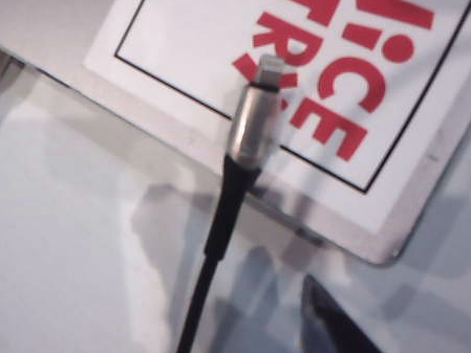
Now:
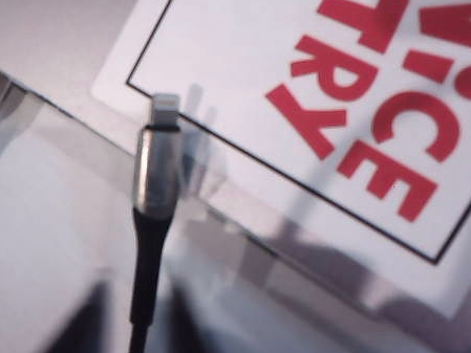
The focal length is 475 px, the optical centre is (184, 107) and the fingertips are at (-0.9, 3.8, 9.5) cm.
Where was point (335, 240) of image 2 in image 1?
[287, 179]
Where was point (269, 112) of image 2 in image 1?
[235, 77]
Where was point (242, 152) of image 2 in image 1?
[214, 111]
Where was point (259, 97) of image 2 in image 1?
[227, 65]
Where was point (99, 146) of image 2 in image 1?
[91, 111]
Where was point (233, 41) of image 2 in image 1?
[205, 18]
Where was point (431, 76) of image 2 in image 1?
[364, 44]
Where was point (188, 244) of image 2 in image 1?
[168, 191]
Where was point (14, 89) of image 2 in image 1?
[12, 64]
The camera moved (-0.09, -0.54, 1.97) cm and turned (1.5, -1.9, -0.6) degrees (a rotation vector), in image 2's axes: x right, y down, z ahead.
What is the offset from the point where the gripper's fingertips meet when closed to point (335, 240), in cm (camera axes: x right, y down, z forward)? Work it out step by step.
In image 1: (287, 179)
Lens distortion: small
With the camera's turn undone = (287, 179) rotated by (-1.5, 1.9, 0.6) degrees = (303, 194)
Parallax in y = 194 − 240 = -46 px
Pixels from centre = 194 − 107 = 87 px
Depth = (focal length × move down − pixels from centre × move ahead) ÷ parallax = (475 × (-0.54) − 87 × 1.97) ÷ (-46) = (-256.5 − 171.39) ÷ (-46) = -427.89 ÷ (-46) = 9.3 cm
Right of the camera = (x − centre x) × depth ÷ focal length = (335 − 184) × 9.3 ÷ 475 = 3.0 cm
Down from the camera = (y − centre y) × depth ÷ focal length = (240 − 107) × 9.3 ÷ 475 = 2.6 cm
From the fingertips = (right, down, depth) − fingertips = (3.0, 2.6, 9.3) − (-0.9, 3.8, 9.5) = (3.9, -1.2, -0.2) cm
Is that point where the fingertips would close? maybe
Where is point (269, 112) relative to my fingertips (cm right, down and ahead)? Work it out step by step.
In image 1: (235, 77)
Lens distortion: small
With the camera's turn undone = (235, 77) rotated by (-1.5, 1.9, 0.6) degrees = (251, 90)
Parallax in y = 90 − 112 = -22 px
Pixels from centre = 90 − 107 = -17 px
Depth = (focal length × move down − pixels from centre × move ahead) ÷ parallax = (475 × (-0.54) − (-17) × 1.97) ÷ (-22) = (-256.5 − (-33.49)) ÷ (-22) = -223.01 ÷ (-22) = 10.1 cm
Right of the camera = (x − centre x) × depth ÷ focal length = (269 − 184) × 10.1 ÷ 475 = 1.8 cm
Down from the camera = (y − centre y) × depth ÷ focal length = (112 − 107) × 10.1 ÷ 475 = 0.1 cm
From the fingertips = (right, down, depth) − fingertips = (1.8, 0.1, 10.1) − (-0.9, 3.8, 9.5) = (2.7, -3.7, 0.6) cm
Is that point where the fingertips would close? no
